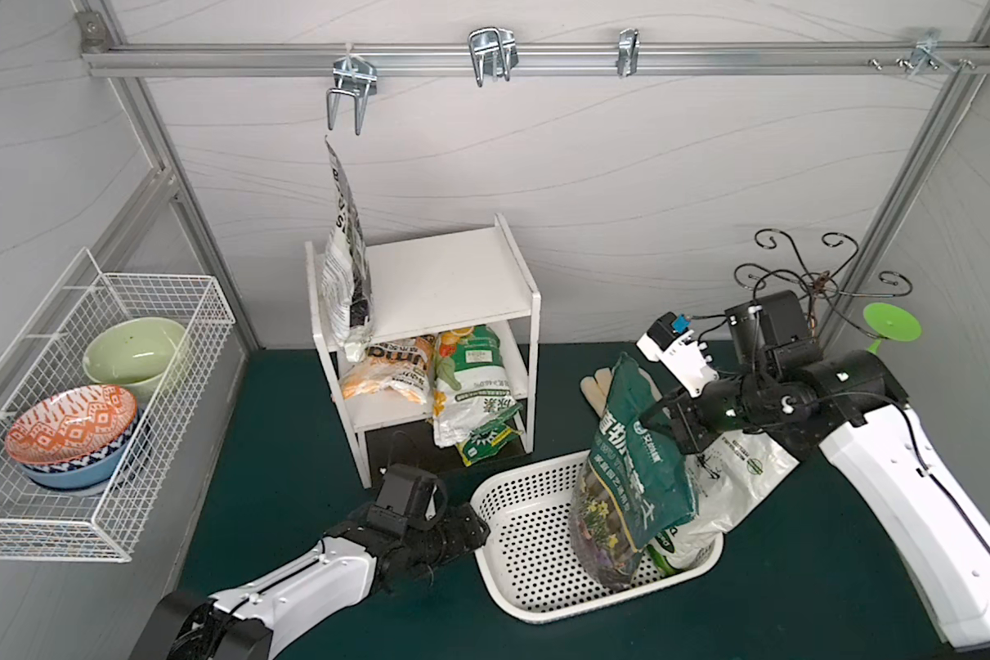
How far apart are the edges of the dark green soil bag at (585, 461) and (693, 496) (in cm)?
18.8
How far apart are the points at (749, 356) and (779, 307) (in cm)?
5.4
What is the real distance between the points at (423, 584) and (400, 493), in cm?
20.2
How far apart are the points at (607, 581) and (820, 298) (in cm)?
51.5
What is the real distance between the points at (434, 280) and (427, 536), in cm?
36.2
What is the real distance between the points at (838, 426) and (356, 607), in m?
0.489
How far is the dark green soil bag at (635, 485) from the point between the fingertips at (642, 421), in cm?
7.9
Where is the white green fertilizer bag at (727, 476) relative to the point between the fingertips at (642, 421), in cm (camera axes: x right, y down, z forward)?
13.4, 7.8, 8.2
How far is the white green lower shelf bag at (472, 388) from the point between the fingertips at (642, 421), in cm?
27.2
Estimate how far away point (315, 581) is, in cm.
55.5
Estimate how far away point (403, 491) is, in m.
0.706
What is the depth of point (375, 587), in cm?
64.4
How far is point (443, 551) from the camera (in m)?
0.796
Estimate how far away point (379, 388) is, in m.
0.832
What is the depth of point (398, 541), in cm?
67.8
